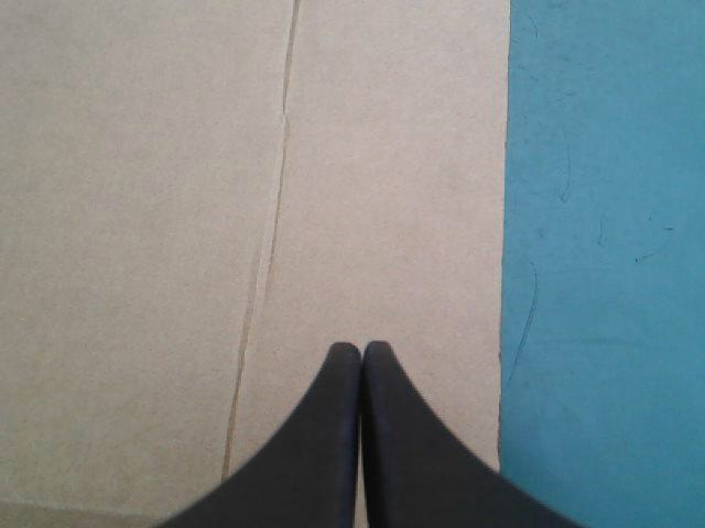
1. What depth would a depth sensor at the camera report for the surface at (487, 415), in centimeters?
20.4cm
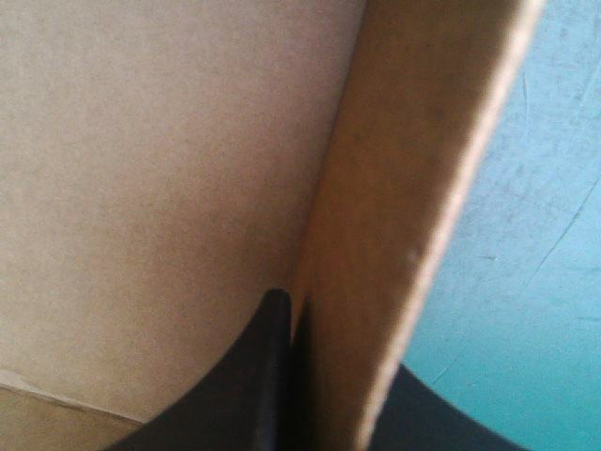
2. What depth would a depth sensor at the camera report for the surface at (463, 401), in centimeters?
19.9cm
